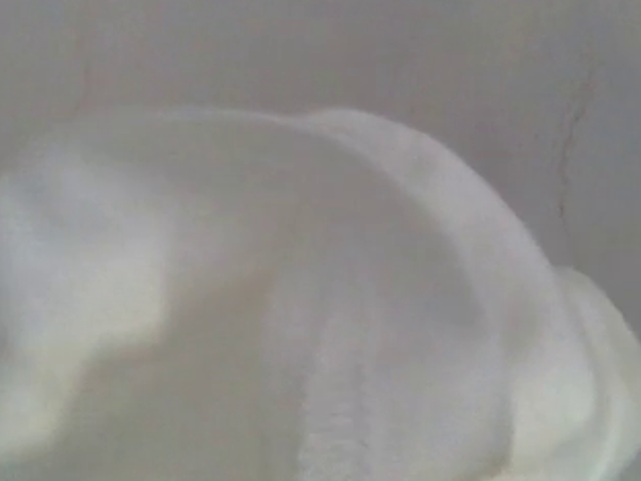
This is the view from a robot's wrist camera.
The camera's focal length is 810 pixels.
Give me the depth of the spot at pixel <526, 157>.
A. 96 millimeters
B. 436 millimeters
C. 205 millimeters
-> B
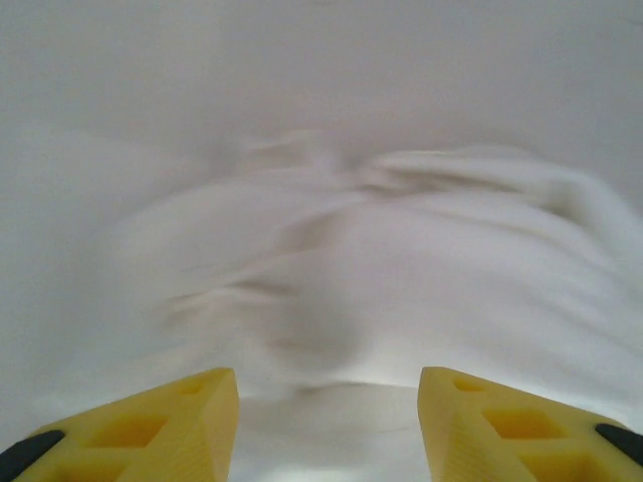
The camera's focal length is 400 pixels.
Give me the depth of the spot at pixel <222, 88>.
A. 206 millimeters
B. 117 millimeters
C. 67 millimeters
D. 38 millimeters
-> A
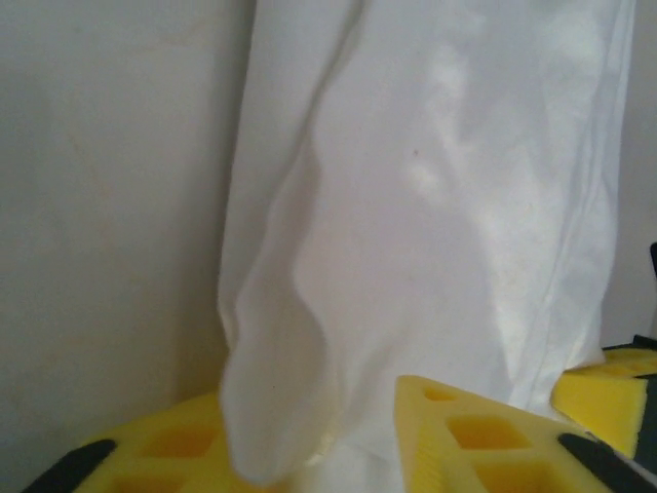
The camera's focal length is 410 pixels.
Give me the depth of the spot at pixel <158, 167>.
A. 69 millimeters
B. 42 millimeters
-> A
